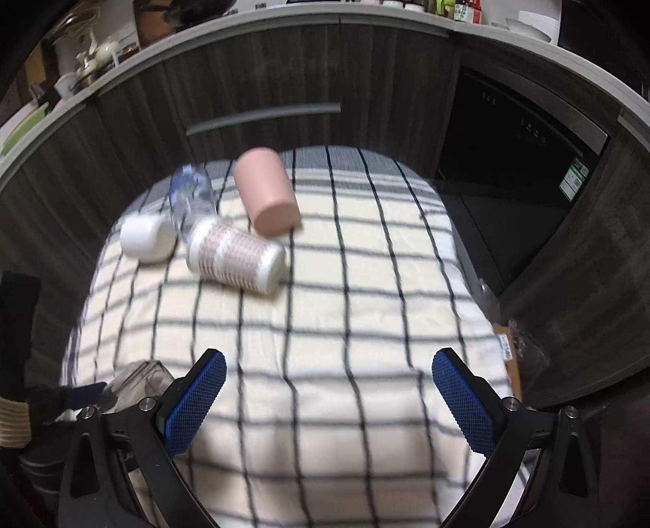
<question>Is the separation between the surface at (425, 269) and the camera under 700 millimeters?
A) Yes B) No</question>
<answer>A) Yes</answer>
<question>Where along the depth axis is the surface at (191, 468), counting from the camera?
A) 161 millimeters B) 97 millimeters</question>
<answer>A) 161 millimeters</answer>
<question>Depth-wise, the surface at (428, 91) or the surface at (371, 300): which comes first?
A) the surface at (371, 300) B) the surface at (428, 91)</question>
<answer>A) the surface at (371, 300)</answer>
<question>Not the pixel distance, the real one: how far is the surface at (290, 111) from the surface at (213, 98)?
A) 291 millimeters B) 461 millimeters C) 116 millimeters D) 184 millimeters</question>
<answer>A) 291 millimeters</answer>
